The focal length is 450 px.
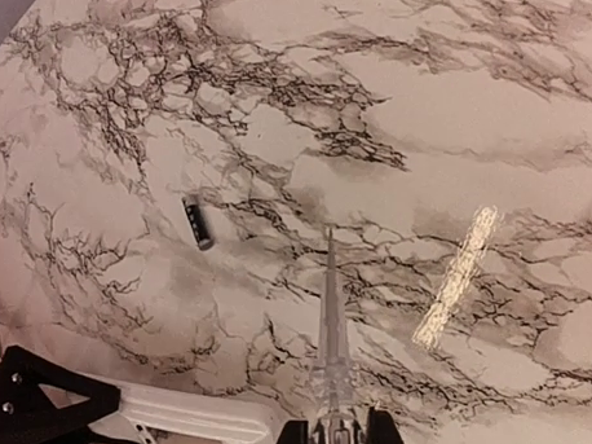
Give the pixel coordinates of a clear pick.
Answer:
(331,342)

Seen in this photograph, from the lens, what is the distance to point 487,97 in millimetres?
290

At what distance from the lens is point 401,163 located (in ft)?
0.957

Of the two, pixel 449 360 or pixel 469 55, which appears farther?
pixel 469 55

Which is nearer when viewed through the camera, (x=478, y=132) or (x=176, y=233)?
(x=478, y=132)

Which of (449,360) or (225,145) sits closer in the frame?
(449,360)

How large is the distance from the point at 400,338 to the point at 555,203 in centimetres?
13.4

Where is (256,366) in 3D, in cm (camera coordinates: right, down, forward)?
(-2.6, 9.2, 27.5)

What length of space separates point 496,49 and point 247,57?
201 mm

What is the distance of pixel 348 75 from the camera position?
32.3 centimetres

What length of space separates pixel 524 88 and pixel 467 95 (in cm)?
4.4

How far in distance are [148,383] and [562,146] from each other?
33.3cm

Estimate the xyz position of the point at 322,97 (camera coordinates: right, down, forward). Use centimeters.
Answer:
(1.9, -9.2, 32.2)

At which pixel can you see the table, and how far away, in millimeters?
(503,57), 296 millimeters

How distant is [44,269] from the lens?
0.342 m

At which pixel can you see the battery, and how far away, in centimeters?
(197,223), 30.8 centimeters

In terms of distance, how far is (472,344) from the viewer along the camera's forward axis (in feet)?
0.808

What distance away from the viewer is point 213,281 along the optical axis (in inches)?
11.81

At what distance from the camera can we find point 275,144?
0.320 m

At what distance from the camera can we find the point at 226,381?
27.7 cm
